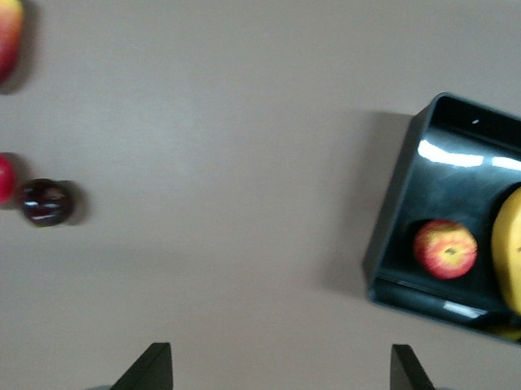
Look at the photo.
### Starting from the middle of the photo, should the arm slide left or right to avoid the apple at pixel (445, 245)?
Left

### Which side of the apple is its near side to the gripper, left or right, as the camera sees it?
Left

